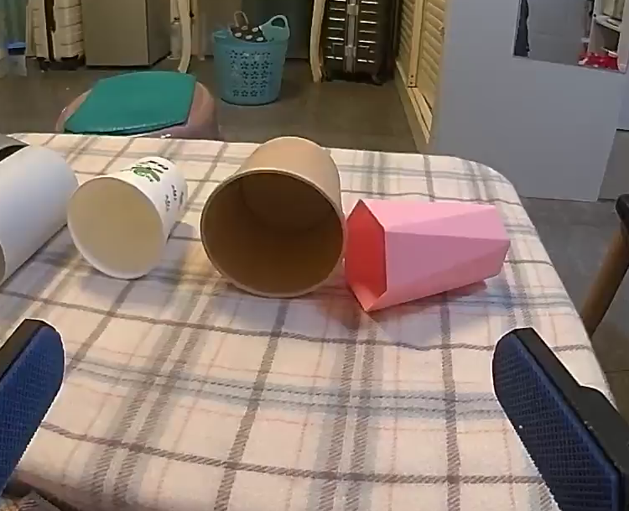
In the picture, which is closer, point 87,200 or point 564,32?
point 87,200

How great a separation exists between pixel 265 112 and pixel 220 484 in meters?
2.01

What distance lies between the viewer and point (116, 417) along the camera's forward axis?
240 mm

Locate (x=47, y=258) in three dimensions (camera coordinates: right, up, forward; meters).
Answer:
(-0.194, -0.008, 0.343)

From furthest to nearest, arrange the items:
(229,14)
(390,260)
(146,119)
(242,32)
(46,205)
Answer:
(229,14)
(242,32)
(146,119)
(46,205)
(390,260)

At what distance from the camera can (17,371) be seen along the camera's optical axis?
0.278 feet

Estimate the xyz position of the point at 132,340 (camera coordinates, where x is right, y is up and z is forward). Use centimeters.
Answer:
(-10.5, -5.2, 28.8)

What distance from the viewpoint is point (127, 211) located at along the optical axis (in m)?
0.31

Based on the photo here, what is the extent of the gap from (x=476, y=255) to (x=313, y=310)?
107 millimetres

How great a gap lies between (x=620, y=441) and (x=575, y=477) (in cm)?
1.0

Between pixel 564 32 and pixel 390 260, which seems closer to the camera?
pixel 390 260

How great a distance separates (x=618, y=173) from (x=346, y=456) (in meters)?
1.65

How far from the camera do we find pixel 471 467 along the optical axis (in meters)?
0.23

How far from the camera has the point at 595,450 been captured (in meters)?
0.07

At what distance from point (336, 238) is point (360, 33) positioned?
2305mm

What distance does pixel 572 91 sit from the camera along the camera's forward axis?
4.417ft

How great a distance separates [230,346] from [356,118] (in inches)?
75.72

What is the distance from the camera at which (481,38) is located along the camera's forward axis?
1287 millimetres

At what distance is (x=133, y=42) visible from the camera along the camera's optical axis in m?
2.52

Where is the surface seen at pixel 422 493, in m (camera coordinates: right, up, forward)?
(0.049, -0.109, 0.215)

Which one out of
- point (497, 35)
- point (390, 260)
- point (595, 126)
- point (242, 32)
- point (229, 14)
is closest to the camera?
point (390, 260)

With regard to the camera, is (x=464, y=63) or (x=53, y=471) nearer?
(x=53, y=471)

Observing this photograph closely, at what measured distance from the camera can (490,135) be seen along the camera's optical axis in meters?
1.45
